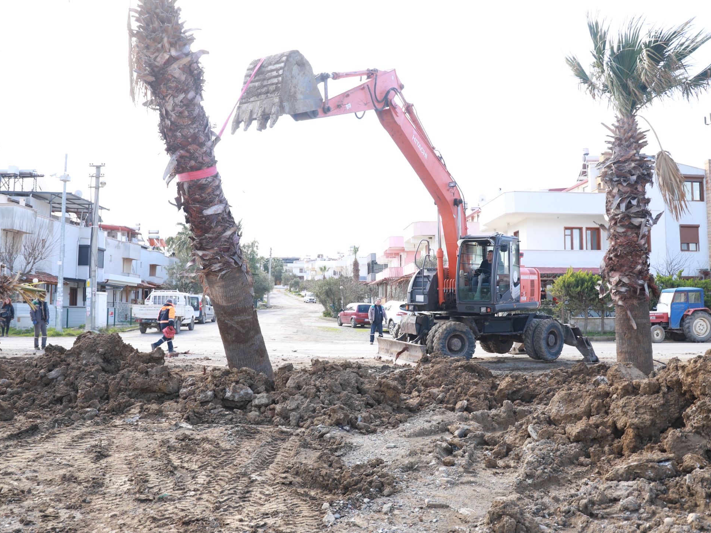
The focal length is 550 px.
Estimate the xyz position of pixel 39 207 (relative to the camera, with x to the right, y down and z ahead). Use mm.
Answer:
(-24406, -4518, 41852)

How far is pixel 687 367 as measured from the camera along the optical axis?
5.15 metres

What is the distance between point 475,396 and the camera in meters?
7.46

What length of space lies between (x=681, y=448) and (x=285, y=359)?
35.4ft

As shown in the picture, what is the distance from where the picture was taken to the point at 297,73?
29.6ft

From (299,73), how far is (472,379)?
562cm

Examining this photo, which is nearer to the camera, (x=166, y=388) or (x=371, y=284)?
(x=166, y=388)

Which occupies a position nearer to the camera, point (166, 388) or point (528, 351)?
point (166, 388)

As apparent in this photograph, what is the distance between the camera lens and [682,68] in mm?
9137

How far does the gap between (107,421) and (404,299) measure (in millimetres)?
32768

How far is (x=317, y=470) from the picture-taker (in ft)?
15.6

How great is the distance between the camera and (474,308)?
13.4 meters

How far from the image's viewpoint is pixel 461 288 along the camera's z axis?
13.5 m

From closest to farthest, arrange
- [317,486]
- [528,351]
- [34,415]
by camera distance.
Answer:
[317,486] < [34,415] < [528,351]

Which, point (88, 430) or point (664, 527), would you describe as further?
point (88, 430)

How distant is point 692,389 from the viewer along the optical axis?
4.95 metres

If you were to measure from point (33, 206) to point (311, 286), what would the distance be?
33064 mm

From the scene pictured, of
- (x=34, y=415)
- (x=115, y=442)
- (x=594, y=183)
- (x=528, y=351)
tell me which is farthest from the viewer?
(x=594, y=183)

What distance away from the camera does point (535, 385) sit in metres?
7.99

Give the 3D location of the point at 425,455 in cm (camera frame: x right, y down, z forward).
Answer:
(68, 185, 537)

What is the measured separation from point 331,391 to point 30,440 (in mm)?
3379

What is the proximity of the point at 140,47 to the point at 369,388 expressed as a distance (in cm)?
538

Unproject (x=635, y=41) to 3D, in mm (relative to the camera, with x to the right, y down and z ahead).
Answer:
(4663, -3758, 9234)
